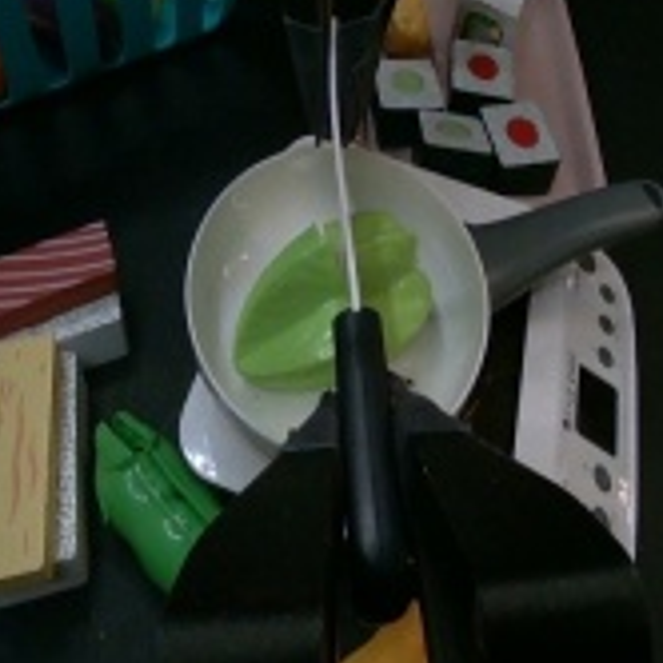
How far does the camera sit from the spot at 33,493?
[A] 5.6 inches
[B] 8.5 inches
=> B
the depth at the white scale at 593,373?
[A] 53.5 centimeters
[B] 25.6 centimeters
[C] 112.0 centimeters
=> B
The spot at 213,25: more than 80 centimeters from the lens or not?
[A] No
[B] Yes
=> A
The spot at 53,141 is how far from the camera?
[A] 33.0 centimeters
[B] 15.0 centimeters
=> A
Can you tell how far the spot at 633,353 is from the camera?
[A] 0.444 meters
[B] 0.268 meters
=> B
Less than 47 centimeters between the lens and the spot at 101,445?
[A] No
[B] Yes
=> B
